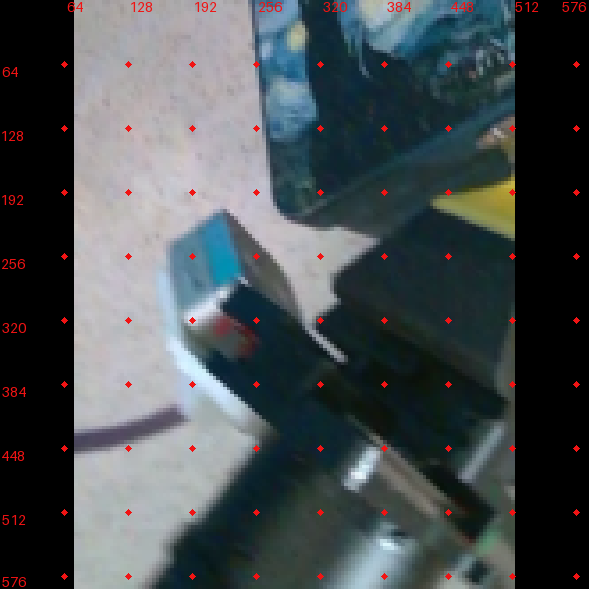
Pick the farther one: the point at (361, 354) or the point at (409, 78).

The point at (409, 78)

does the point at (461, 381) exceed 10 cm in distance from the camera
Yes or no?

Yes

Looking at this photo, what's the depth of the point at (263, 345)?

19 cm

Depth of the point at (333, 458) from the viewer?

17 cm

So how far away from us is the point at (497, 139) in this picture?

23 cm

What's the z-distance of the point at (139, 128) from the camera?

49 cm

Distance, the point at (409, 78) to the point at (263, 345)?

10 cm

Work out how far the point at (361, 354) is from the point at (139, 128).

32 cm

